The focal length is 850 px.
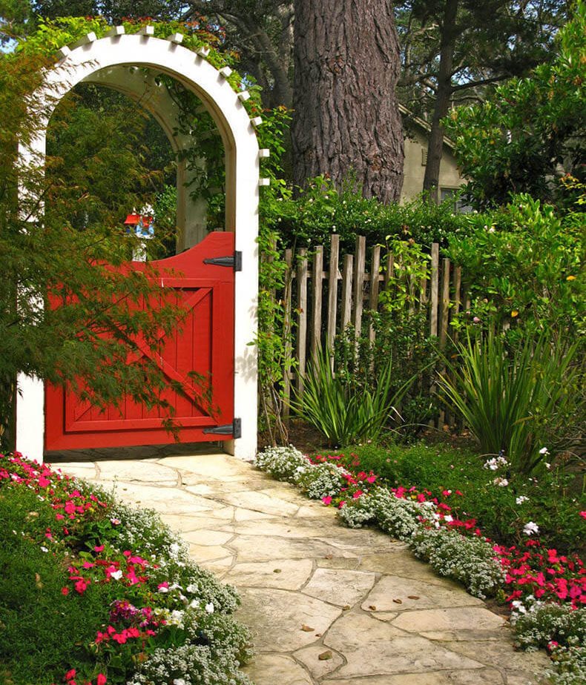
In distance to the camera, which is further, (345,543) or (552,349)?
(552,349)

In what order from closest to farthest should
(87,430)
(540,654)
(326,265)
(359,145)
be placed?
1. (540,654)
2. (87,430)
3. (326,265)
4. (359,145)

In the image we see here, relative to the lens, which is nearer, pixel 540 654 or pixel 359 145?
pixel 540 654

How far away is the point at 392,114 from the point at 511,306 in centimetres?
280

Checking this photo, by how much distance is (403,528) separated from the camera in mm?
4777

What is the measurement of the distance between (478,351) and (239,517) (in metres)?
2.30

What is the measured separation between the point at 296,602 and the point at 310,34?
6.63 meters

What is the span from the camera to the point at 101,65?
5930mm

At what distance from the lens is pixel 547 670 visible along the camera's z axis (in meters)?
3.18

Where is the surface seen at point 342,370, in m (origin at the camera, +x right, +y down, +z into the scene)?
(0.40, 0.23, 6.93)

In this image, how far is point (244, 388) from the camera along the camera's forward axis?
259 inches

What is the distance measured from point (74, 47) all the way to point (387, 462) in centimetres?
354

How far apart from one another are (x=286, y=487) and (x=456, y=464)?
1.17 meters

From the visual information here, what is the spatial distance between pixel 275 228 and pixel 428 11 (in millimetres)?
14240

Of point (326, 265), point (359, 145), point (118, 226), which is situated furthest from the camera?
point (359, 145)

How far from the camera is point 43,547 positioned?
11.5 feet

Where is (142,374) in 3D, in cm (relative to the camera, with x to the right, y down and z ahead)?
(-68, 15, 386)

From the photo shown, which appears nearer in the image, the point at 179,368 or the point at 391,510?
the point at 391,510

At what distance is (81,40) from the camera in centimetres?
584

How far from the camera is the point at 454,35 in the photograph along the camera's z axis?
61.4 feet

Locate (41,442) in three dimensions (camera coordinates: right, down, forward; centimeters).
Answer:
(-174, 69, 591)

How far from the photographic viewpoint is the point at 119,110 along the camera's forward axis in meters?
4.32

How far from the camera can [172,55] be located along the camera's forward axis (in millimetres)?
6188
